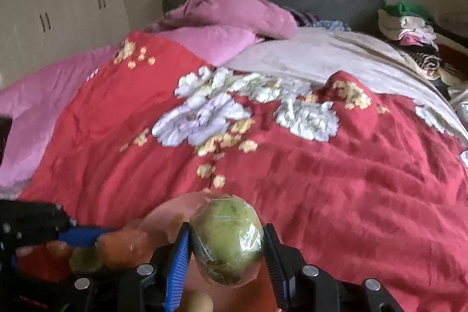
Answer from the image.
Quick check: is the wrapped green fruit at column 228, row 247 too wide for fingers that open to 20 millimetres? yes
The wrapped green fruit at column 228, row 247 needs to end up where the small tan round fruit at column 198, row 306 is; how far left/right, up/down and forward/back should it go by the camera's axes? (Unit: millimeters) left: 22, down: 63, forward: 41
